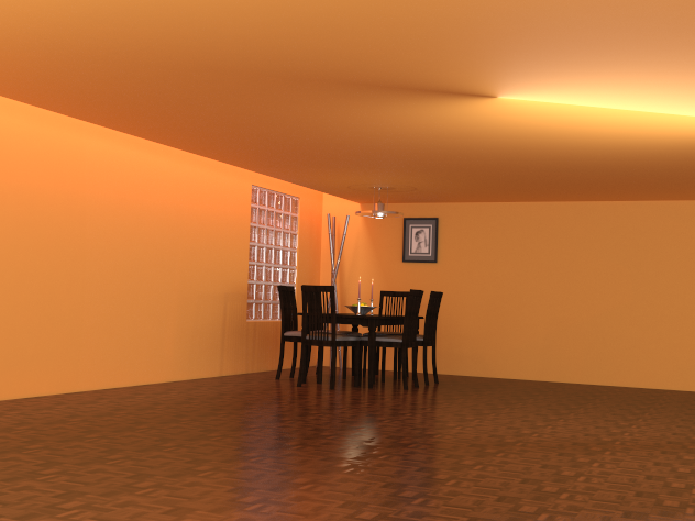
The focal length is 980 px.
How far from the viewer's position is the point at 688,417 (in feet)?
22.0

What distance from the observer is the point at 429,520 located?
3094 mm

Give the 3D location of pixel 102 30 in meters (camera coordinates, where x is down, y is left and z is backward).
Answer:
(-0.91, 0.97, -3.79)

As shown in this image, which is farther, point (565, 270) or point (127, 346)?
point (565, 270)

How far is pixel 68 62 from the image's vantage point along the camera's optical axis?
433 cm

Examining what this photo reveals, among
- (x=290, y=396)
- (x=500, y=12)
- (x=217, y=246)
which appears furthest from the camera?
(x=217, y=246)

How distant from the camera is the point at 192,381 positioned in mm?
7664

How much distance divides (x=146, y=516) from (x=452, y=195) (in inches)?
260

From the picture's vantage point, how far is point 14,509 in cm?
292

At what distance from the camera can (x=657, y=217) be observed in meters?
9.18

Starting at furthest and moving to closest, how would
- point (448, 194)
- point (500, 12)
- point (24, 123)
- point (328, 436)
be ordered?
point (448, 194)
point (24, 123)
point (328, 436)
point (500, 12)

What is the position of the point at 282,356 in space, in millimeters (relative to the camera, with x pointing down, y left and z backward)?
(813, 555, -8238)

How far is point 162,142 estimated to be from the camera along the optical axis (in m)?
6.55

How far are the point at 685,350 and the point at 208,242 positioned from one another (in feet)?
14.4

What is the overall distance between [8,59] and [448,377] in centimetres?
601

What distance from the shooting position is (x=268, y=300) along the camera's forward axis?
923 centimetres

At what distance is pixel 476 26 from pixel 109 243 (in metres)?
3.87

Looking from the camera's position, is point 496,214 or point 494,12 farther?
point 496,214

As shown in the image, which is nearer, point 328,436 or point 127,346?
point 328,436

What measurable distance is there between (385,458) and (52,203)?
3.07 m

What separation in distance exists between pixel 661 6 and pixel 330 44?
1.26 m

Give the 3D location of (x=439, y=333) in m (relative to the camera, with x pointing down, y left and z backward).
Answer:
(0.73, -0.91, -9.85)

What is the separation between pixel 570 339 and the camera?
940 cm
